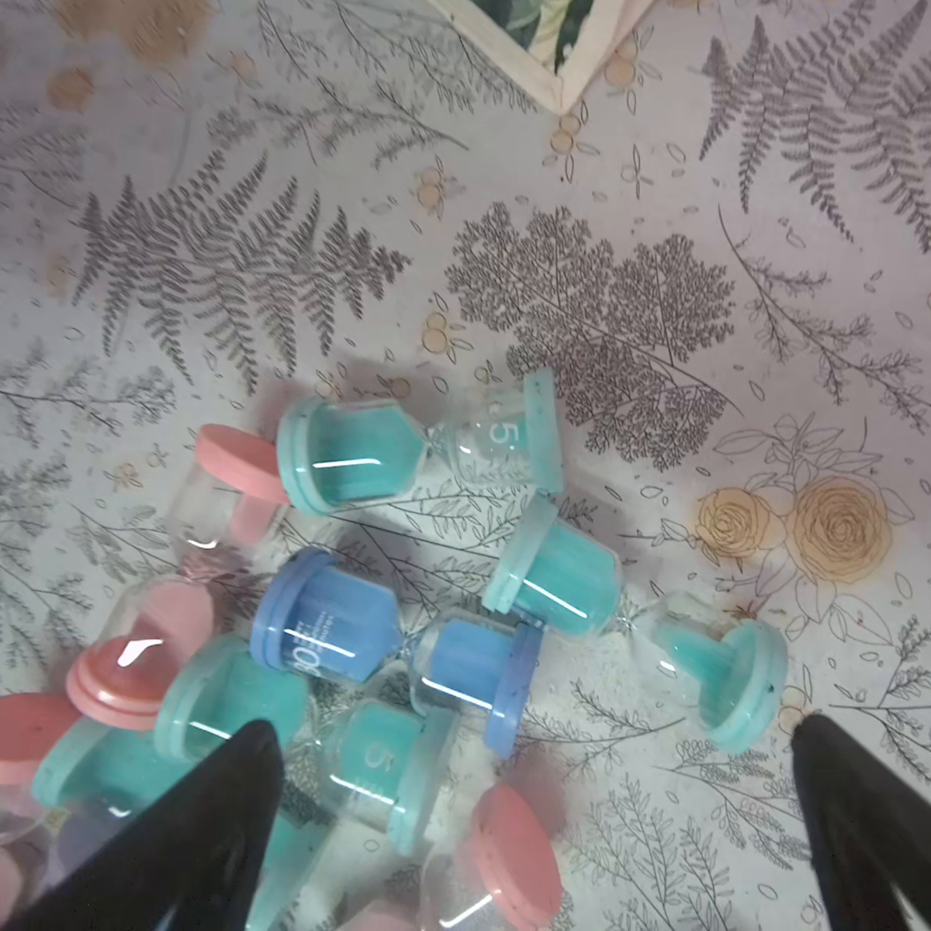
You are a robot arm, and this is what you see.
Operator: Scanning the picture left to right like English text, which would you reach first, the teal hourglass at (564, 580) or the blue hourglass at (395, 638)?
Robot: the blue hourglass
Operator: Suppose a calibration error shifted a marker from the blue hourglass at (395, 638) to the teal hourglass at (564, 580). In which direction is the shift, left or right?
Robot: right
